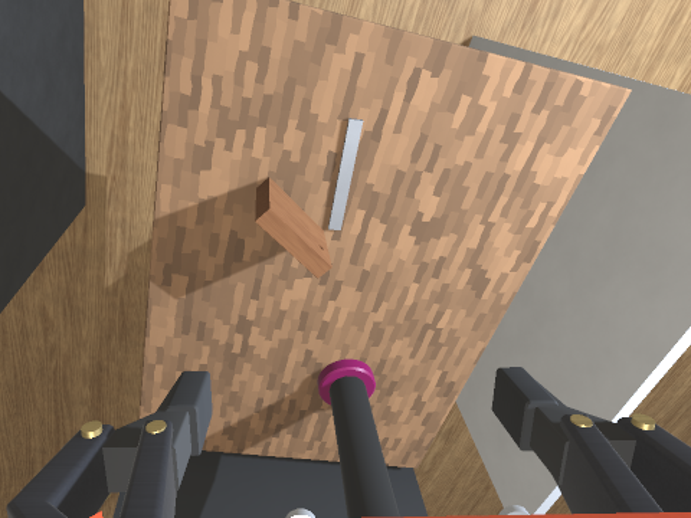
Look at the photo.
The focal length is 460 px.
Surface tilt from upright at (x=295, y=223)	1 deg
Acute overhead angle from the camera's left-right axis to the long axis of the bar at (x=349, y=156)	79 deg
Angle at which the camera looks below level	57 deg
